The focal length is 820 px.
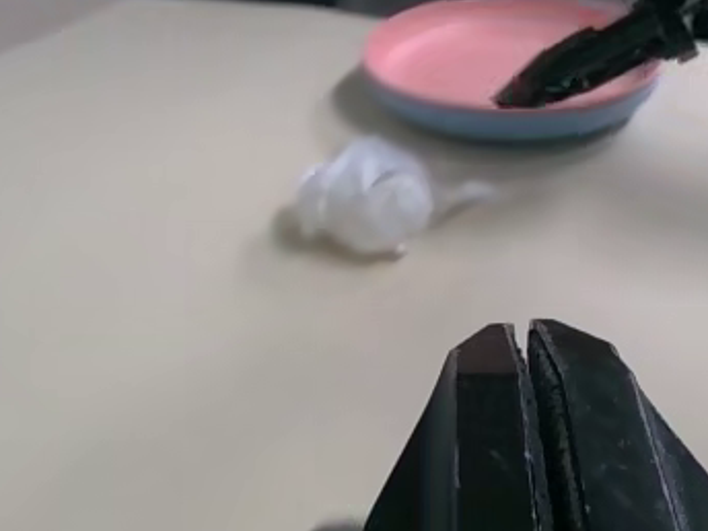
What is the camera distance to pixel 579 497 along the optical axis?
0.203 feet

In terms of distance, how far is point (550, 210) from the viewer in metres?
0.391

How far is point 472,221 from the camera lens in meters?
0.389

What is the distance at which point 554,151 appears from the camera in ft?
1.449

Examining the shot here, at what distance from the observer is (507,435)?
2.72 inches

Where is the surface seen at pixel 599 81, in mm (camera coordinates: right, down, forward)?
(122, -92, 394)

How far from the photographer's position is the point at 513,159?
1.436 ft

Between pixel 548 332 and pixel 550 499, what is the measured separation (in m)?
0.022

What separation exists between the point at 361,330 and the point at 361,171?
8.4 cm

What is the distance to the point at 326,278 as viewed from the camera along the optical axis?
1.184ft

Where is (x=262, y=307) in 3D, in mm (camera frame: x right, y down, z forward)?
(-37, 18, 348)

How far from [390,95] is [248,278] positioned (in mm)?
159

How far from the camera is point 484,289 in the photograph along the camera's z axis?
343 mm
